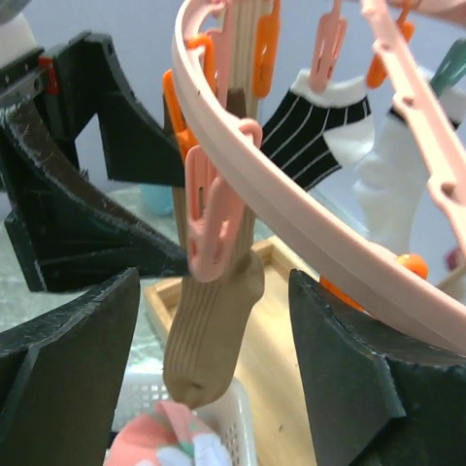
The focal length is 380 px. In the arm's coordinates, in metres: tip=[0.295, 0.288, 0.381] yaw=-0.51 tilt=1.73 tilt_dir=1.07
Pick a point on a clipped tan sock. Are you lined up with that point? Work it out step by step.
Clipped tan sock: at (210, 330)
Where the gripper would land if it went straight down: (212, 278)
Gap right in the picture ≈ 0.000 m
Gap up in the picture ≈ 0.109 m (measured in the arm's xy plane; from this camera angle, the point appears below the landing spot)
Picture right, in the arm's axes = (cos(yaw), sin(yaw)) = (cos(-0.51), sin(-0.51)) = (0.873, -0.488)
Picture up, in the arm's axes = (-sin(yaw), cos(yaw)) = (0.488, 0.873)
Move = gap right * picture right + gap up * picture up = 0.000 * (0.873, -0.488) + 0.109 * (0.488, 0.873) = (0.053, 0.095) m
New position = tip + move = (0.295, 0.288) + (0.053, 0.095) = (0.348, 0.383) m
Length of the move = sqrt(0.053^2 + 0.095^2) = 0.109 m
Lined up (within 0.02 m)? 0.109 >= 0.02, so no
